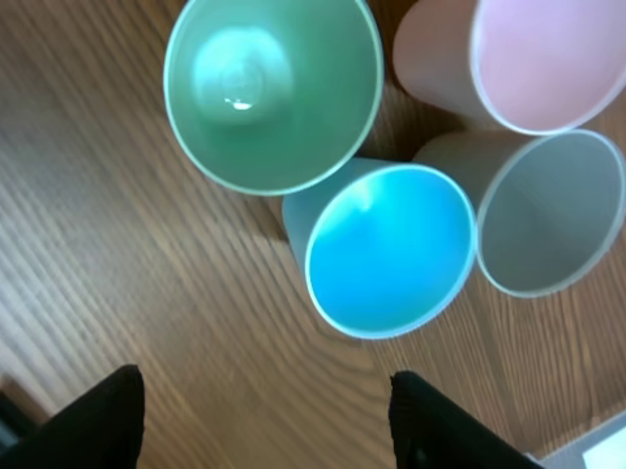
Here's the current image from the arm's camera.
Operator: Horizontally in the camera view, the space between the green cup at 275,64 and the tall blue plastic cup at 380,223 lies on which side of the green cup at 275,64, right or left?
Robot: right
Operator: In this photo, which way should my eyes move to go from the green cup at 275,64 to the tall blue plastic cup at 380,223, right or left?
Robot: right
